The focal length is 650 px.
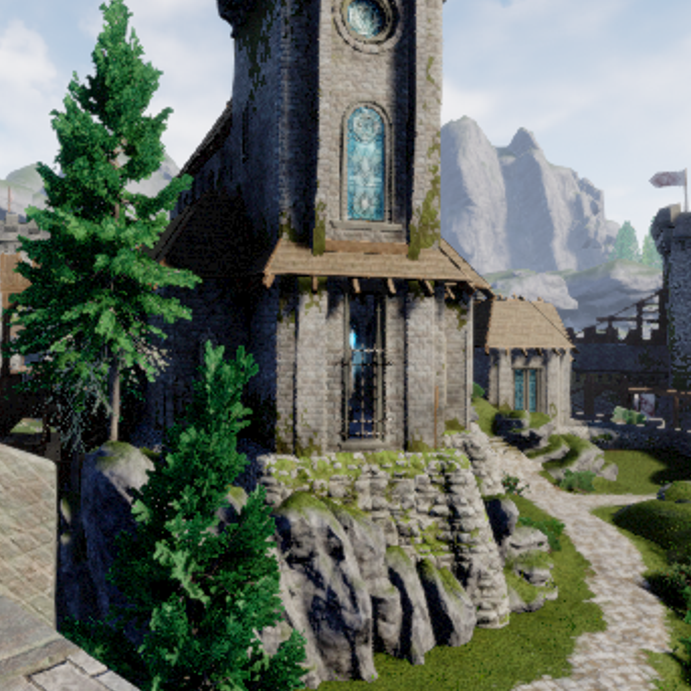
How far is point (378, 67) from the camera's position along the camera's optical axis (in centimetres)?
2113

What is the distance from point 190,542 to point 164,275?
34.2ft

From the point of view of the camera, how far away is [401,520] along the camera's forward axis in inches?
839

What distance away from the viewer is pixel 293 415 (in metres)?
20.3

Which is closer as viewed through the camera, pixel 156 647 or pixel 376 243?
pixel 156 647

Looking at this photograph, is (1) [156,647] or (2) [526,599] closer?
(1) [156,647]

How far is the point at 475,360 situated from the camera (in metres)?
46.6

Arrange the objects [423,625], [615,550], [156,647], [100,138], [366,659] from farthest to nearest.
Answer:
[615,550], [423,625], [366,659], [100,138], [156,647]

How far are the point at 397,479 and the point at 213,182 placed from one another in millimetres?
15809

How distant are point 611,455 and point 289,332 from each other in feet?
115

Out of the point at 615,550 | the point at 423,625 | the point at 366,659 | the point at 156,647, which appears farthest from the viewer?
the point at 615,550

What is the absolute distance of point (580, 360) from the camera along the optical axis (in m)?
71.2

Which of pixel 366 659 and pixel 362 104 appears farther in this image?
pixel 362 104

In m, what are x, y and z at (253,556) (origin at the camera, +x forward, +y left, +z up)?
(8.42, 1.23, -2.66)

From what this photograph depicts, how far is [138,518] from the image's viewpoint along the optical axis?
7.91 metres

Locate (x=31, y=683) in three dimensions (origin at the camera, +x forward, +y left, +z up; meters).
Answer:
(2.53, 1.27, -1.35)

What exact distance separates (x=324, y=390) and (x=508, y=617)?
29.9ft

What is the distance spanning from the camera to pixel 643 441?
48.5m

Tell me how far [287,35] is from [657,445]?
129 feet

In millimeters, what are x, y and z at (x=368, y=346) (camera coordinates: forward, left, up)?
(32954, -923, 89)

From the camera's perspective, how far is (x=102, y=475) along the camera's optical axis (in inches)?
653

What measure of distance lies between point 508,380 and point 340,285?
27.4 m

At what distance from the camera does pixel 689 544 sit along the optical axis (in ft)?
89.9
